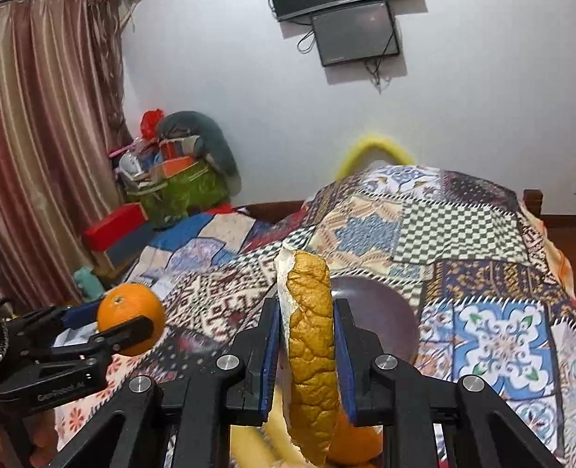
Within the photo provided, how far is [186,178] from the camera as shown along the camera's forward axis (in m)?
1.60

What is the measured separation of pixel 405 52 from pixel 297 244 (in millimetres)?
1174

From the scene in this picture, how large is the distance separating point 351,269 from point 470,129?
1.21 m

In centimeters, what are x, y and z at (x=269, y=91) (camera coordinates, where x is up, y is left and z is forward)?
(80.3, 11.3, 148.3)

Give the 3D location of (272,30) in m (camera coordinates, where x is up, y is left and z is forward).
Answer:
(1.103, 0.099, 1.282)

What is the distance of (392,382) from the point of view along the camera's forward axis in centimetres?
6.4

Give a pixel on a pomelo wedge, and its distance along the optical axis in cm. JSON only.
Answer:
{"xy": [311, 348], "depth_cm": 9.5}

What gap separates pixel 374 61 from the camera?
3.881ft

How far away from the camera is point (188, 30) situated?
1432 millimetres

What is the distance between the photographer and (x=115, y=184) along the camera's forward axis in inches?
66.89

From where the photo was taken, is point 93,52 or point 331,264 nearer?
point 331,264

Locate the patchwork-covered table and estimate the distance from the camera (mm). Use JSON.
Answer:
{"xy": [496, 339], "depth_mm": 249}

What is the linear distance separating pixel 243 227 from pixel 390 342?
87.7 centimetres

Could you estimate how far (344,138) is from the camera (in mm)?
1474

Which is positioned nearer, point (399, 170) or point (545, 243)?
point (545, 243)

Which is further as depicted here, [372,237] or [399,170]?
[399,170]

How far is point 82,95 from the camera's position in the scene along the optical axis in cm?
142.3

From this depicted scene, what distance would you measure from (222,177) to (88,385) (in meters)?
1.83

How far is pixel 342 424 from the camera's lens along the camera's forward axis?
0.18 metres
